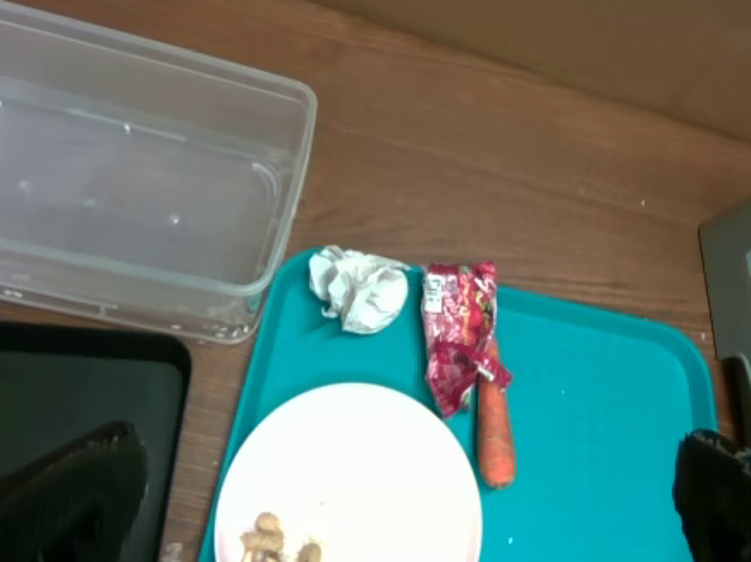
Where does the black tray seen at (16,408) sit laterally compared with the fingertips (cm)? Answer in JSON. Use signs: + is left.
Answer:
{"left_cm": 27.5}
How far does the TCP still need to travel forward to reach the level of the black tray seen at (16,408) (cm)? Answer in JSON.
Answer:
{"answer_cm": 22.6}
